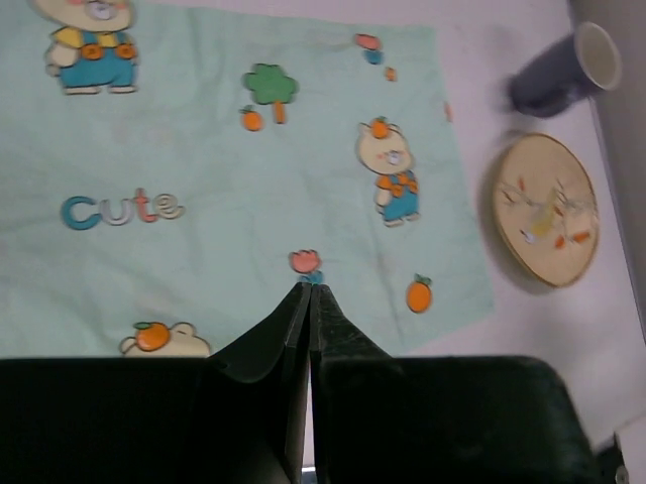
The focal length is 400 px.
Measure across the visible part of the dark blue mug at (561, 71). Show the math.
True span: about 7.4 cm
Edge pixels: (546, 51), (582, 99)
Span in the image = sqrt((582 - 546)^2 + (99 - 51)^2) = 60 px
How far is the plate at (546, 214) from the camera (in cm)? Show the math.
True span: about 19.6 cm
Edge pixels: (514, 144), (580, 276)
Span in the image = sqrt((580 - 514)^2 + (276 - 144)^2) = 148 px
Depth = focal length * true span / span in the image = 400 * 19.6 / 148 = 53.0 cm
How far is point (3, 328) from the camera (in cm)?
26.9
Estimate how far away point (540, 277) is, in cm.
48.5
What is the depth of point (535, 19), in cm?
58.5
